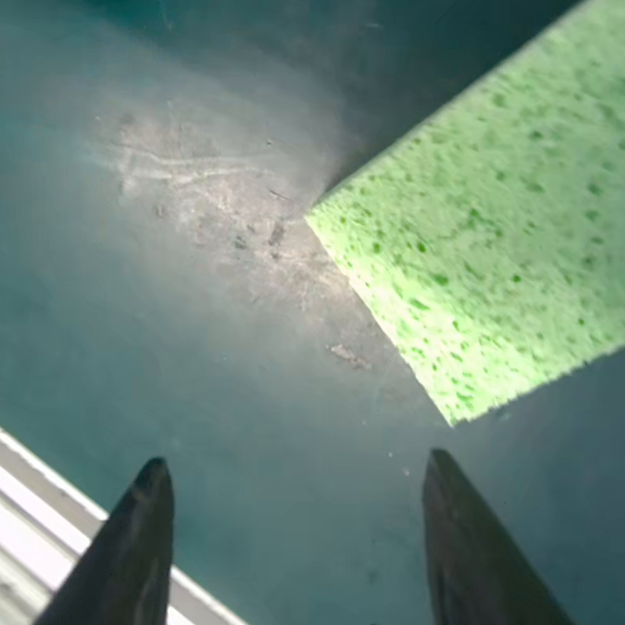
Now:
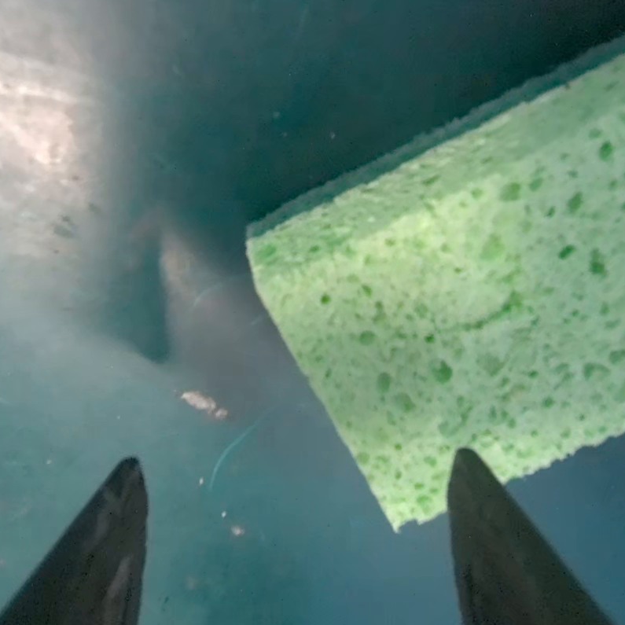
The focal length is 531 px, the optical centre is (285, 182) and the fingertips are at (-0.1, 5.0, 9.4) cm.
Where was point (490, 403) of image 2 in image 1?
[490, 307]
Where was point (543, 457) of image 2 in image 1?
[560, 363]
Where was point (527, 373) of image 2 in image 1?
[510, 278]
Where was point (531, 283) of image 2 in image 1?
[483, 202]
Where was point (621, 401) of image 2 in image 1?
[614, 308]
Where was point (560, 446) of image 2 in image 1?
[573, 353]
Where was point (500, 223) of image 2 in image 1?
[439, 157]
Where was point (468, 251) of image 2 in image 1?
[424, 180]
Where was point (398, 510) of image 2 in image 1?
[445, 403]
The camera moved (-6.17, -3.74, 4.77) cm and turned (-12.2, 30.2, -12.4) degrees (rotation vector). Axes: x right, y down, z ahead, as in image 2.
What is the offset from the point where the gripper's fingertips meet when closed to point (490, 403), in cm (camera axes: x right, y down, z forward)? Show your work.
Same point in image 1: (490, 307)
Lens distortion: small
With the camera's turn undone = (490, 307) rotated by (12.2, -30.2, 12.4) degrees = (182, 195)
Parallax in x = 182 − 490 = -308 px
Pixels from centre = 182 − 285 = -103 px
Depth = (focal length × move right − pixels from centre × move ahead) / parallax = (531 × (-6.17) − (-103) × 4.77) / (-308) = (-3276.27 − (-491.31)) / (-308) = -2784.96 / (-308) = 9.0 cm
Right of the camera ≈ 3.5 cm
Down from the camera ≈ 3.5 cm
Offset = (right, down, depth) − fingertips = (3.5, 3.5, 9.0) − (-0.1, 5.0, 9.4) = (3.6, -1.5, -0.4) cm
Between the fingers? maybe
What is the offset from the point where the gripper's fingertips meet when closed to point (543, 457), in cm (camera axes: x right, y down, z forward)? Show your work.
Same point in image 1: (560, 363)
Lens distortion: small
With the camera's turn undone = (560, 363) rotated by (12.2, -30.2, 12.4) degrees = (228, 249)
Parallax in x = 228 − 543 = -315 px
Pixels from centre = 228 − 285 = -57 px
Depth = (focal length × move right − pixels from centre × move ahead) / parallax = (531 × (-6.17) − (-57) × 4.77) / (-315) = (-3276.27 − (-271.89)) / (-315) = -3004.38 / (-315) = 9.5 cm
Right of the camera ≈ 4.7 cm
Down from the camera ≈ 4.7 cm
Offset = (right, down, depth) − fingertips = (4.7, 4.7, 9.5) − (-0.1, 5.0, 9.4) = (4.8, -0.3, 0.1) cm
Between the fingers? maybe
